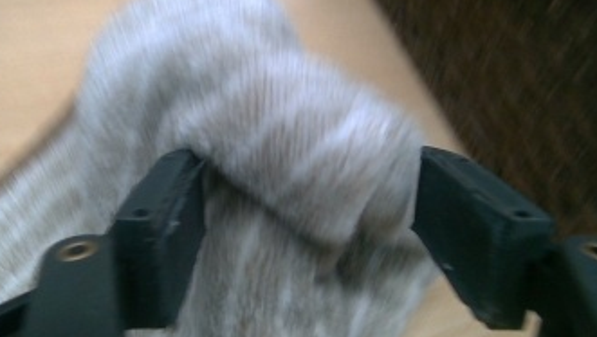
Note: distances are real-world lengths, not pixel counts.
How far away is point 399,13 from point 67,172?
7.32 inches

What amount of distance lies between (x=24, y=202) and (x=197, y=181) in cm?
10.2

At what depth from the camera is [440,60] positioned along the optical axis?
199 millimetres

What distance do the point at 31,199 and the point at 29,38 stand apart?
88 mm

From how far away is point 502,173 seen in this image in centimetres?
18.3

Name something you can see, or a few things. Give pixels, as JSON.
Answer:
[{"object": "sock", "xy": [247, 161]}]

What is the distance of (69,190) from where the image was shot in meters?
0.152

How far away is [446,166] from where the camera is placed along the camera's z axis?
3.57 inches

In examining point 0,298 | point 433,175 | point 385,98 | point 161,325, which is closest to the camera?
point 161,325

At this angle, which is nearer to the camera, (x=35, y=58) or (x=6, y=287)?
(x=6, y=287)

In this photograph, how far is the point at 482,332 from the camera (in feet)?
0.510

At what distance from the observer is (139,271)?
6.6 centimetres

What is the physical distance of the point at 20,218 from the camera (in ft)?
0.470

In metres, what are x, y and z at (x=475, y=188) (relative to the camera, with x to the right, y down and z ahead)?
(0.035, 0.004, 0.081)

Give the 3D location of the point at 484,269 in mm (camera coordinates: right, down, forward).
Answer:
(34, 19, 75)

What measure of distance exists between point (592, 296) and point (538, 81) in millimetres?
122

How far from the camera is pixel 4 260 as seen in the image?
0.136 metres

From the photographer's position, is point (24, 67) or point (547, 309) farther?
point (24, 67)
